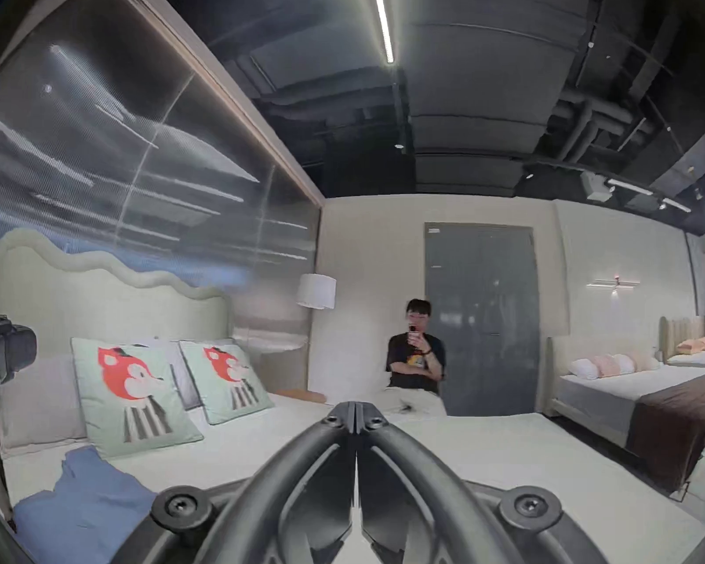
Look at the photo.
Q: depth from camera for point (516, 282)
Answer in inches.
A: 100.9 in
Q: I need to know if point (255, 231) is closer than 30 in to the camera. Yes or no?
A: No
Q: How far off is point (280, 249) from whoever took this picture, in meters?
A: 2.415 m
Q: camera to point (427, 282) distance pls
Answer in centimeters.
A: 284.1 cm
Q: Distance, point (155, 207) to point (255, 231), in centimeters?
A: 97.9 cm
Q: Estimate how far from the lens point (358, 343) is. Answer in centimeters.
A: 286.5 cm
